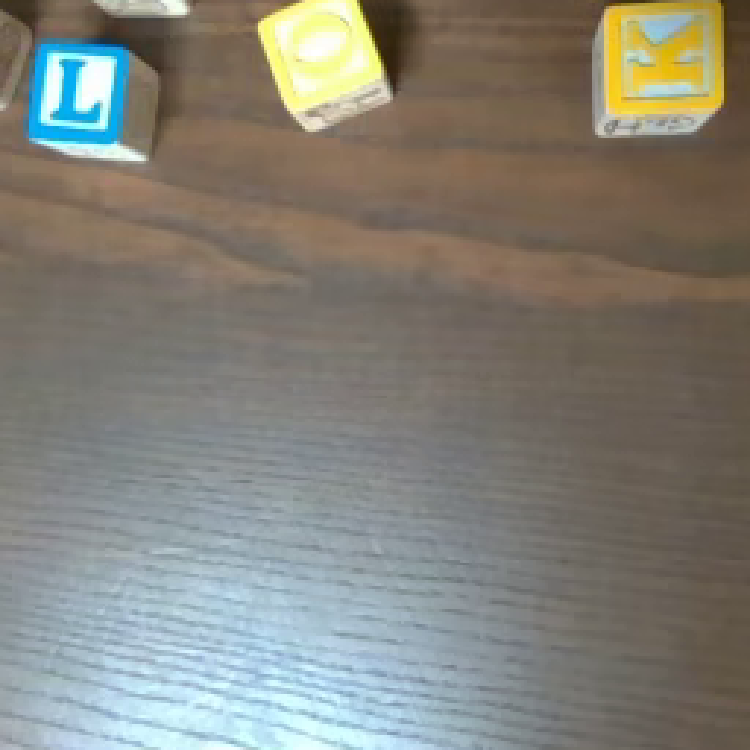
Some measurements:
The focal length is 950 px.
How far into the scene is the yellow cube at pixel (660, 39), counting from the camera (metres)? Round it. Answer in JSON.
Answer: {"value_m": 0.25}
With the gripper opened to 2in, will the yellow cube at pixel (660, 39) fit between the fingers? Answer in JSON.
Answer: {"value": true}
